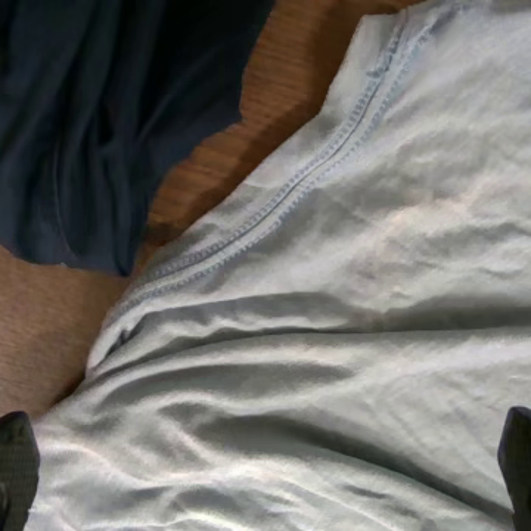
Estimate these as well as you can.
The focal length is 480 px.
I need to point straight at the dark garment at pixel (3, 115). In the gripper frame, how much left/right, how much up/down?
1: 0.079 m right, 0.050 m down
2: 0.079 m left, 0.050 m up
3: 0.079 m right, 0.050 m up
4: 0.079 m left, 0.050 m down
2: 0.079 m left, 0.050 m up
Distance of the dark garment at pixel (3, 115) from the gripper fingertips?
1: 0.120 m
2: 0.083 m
1: 0.120 m
